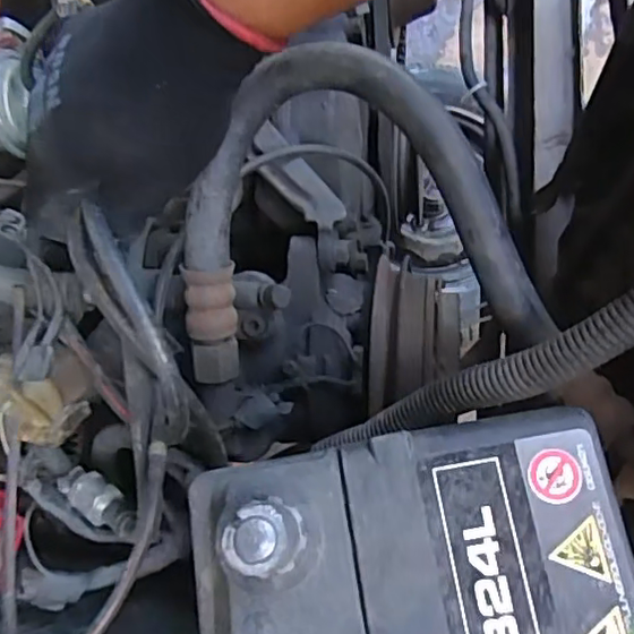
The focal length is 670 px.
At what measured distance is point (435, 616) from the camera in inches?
7.13

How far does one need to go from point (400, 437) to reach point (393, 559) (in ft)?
0.11

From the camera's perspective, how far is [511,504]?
18.6cm

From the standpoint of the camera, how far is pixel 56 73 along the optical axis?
29.1cm

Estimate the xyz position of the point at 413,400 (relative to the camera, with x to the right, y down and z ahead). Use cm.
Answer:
(4.9, 4.2, 33.9)

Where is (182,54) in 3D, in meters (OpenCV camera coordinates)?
(-0.052, -0.102, 0.258)

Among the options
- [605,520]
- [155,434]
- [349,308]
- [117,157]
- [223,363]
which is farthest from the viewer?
[349,308]

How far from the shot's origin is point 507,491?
7.35 inches

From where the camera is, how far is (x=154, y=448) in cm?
31.5

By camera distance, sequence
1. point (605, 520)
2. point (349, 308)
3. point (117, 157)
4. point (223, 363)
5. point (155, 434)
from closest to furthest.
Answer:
point (605, 520)
point (117, 157)
point (155, 434)
point (223, 363)
point (349, 308)

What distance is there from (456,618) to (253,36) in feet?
0.69

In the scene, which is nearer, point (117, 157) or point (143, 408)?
point (117, 157)

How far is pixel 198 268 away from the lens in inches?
13.57

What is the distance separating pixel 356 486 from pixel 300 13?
0.577ft

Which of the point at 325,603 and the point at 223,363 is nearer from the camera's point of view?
the point at 325,603

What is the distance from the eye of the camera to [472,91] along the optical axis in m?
0.75

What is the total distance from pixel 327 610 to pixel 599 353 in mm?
156

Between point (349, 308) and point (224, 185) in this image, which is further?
point (349, 308)

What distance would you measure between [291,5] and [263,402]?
208 mm

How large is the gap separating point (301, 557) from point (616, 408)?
0.577 ft

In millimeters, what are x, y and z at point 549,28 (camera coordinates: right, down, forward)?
(236, -293, 663)

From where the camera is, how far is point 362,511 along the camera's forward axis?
0.19 metres

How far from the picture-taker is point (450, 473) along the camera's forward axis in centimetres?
19.0
